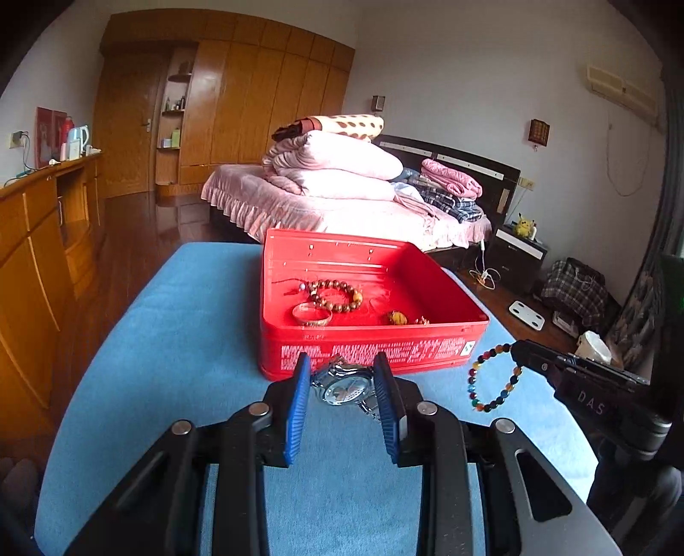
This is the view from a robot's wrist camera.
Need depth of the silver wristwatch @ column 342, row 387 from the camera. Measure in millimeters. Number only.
119
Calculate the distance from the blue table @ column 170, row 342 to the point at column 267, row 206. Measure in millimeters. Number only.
1085
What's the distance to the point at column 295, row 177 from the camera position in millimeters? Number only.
1133
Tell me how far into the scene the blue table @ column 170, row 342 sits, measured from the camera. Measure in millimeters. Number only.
232
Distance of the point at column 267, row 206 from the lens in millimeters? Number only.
1195
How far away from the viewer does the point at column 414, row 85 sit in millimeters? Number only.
2375
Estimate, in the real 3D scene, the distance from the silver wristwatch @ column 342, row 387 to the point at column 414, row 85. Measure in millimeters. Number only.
3506
